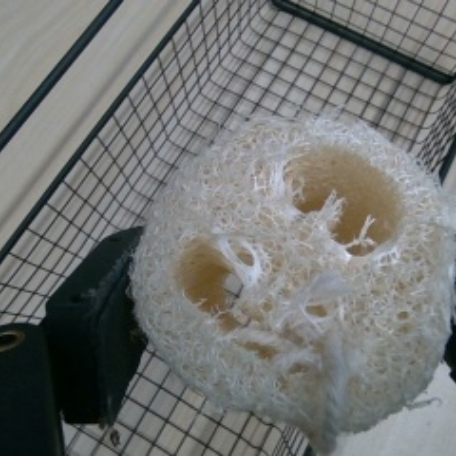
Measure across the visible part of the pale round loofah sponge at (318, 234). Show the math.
Real size ≈ 5.7 cm
Edge pixels: (238, 409), (367, 128)
Size in the image = sqrt((367 - 238)^2 + (409 - 128)^2) = 309 px
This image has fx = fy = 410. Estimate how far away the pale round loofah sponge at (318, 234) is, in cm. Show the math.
Depth = focal length * real size / size in the image = 410 * 5.7 / 309 = 7.6 cm
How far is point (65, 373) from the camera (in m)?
0.069
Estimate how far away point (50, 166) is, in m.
0.262
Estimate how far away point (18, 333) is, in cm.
6.6
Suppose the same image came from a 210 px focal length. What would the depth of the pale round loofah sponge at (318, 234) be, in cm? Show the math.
Depth = focal length * real size / size in the image = 210 * 5.7 / 309 = 3.9 cm
